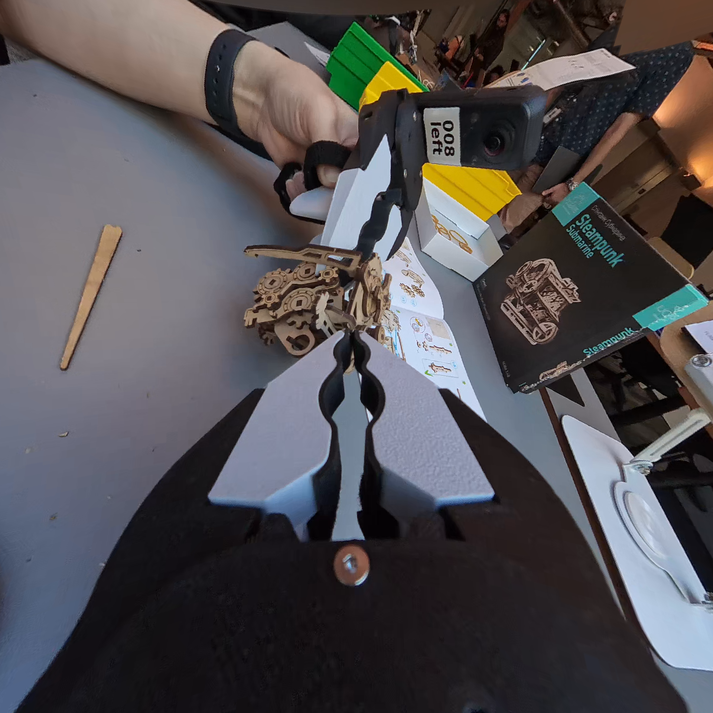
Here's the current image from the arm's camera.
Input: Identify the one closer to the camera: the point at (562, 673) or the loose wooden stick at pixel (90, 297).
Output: point at (562, 673)
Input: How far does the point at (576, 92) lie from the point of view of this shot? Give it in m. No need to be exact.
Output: 1.44
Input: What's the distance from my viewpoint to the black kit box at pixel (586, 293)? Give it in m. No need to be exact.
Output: 0.30
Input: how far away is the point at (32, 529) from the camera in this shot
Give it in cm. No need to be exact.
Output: 11
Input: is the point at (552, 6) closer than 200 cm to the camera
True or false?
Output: False.
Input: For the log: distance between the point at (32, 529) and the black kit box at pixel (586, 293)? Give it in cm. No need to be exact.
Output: 42
